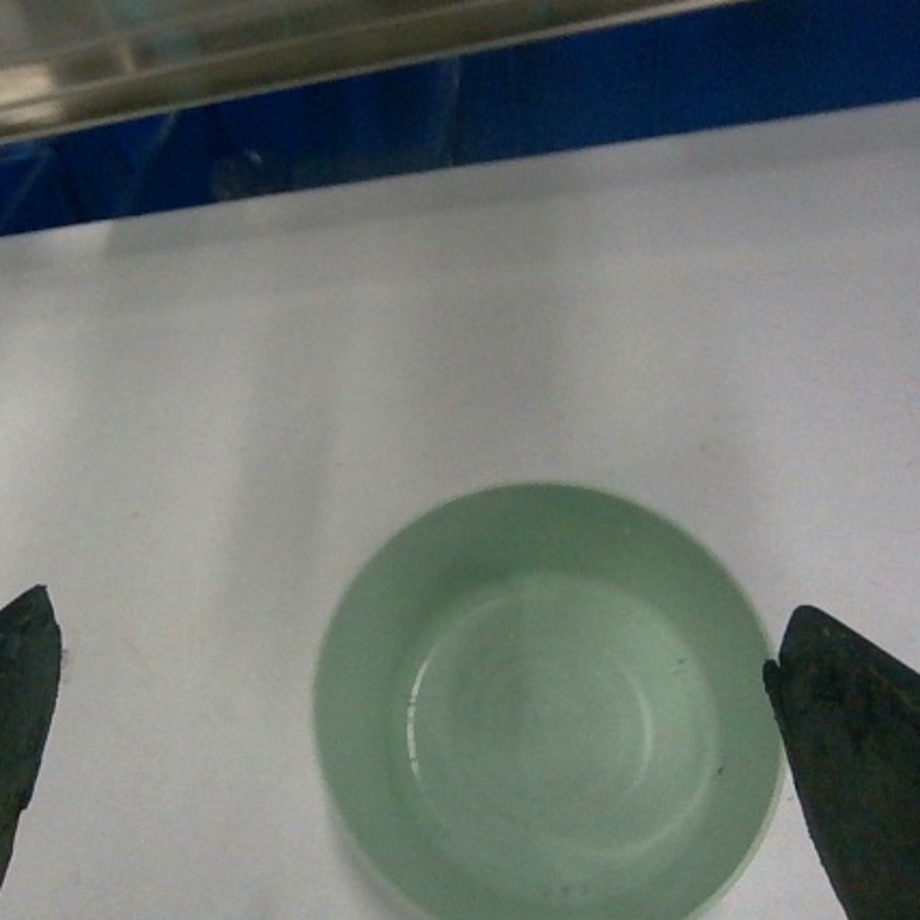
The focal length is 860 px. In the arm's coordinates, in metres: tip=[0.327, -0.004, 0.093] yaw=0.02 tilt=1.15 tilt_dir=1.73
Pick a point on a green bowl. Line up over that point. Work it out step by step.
Green bowl: pixel (548, 744)
Where the gripper would land: (556, 850)
Error right in the image ≈ 0.001 m
Error up in the image ≈ 0.028 m
Image right, in the arm's axes = (cos(yaw), sin(yaw)) = (cos(0.02), sin(0.02)) = (1.000, 0.020)
Image up, in the arm's axes = (-sin(yaw), cos(yaw)) = (-0.020, 1.000)
Move = error right × image right + error up × image up = 0.001 × (1.000, 0.020) + 0.028 × (-0.020, 1.000) = (0.000, 0.028) m
Target = tip + move = (0.327, -0.004) + (0.000, 0.028) = (0.327, 0.024) m
Distance to move = √(0.000² + 0.028²) = 0.028 m
Lined up already (within 0.02 m)? 0.028 ≥ 0.02, so no
